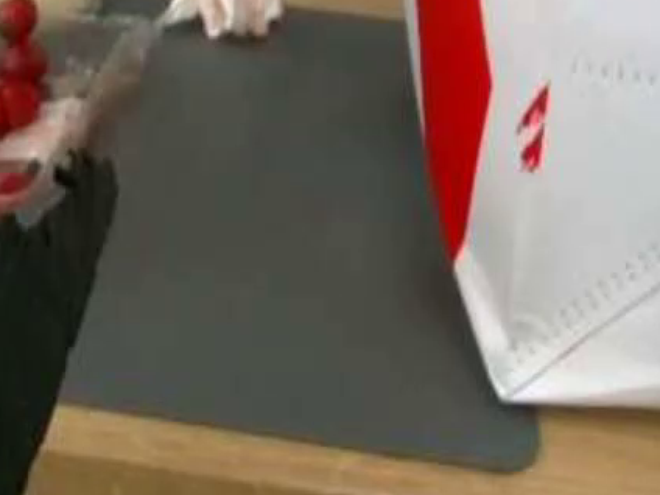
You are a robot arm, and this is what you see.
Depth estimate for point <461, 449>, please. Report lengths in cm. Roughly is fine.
Roughly 27 cm.
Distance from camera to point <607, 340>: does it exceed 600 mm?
no
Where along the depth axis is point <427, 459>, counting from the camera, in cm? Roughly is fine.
About 27 cm.
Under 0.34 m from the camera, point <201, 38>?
no
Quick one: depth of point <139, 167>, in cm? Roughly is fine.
Maybe 43 cm.
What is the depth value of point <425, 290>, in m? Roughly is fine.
0.34 m or so.
